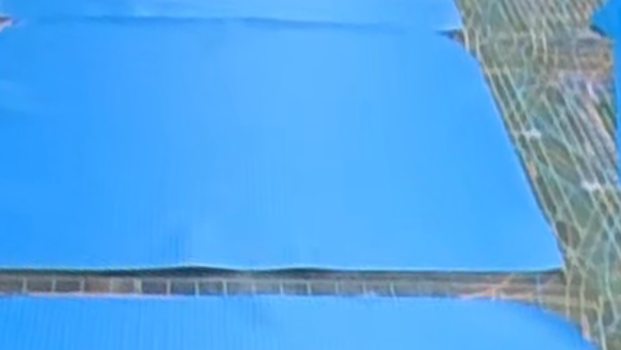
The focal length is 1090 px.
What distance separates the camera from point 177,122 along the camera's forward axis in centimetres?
87.8

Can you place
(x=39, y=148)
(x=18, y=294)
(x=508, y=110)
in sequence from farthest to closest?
(x=508, y=110) > (x=39, y=148) > (x=18, y=294)

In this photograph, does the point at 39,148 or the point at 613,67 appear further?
the point at 613,67

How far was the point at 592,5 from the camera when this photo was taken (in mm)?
1074

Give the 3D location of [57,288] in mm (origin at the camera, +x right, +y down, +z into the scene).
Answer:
(-170, 76, 728)

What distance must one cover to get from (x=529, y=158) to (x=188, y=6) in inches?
14.21

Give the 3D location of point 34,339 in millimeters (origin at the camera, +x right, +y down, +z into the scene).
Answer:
(-177, 105, 695)

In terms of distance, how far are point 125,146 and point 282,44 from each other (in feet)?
0.656

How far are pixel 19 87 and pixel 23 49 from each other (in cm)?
6.7

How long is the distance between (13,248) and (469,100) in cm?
40.2

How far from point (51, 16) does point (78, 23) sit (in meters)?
0.040

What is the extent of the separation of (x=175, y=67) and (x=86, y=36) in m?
0.106

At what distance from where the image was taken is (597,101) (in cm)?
95.6

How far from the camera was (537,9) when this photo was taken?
41.97 inches

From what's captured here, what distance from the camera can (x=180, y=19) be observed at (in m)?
1.024

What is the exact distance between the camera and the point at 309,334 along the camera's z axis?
2.381ft

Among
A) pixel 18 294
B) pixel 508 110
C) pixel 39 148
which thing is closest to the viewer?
pixel 18 294

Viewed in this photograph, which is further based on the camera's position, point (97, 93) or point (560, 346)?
point (97, 93)

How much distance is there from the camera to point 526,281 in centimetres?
76.5

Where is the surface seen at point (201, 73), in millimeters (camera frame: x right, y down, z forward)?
(-94, -88, 937)

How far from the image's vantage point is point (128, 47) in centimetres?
98.2

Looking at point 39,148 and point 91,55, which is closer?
point 39,148

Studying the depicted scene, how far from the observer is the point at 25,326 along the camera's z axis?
70.2cm
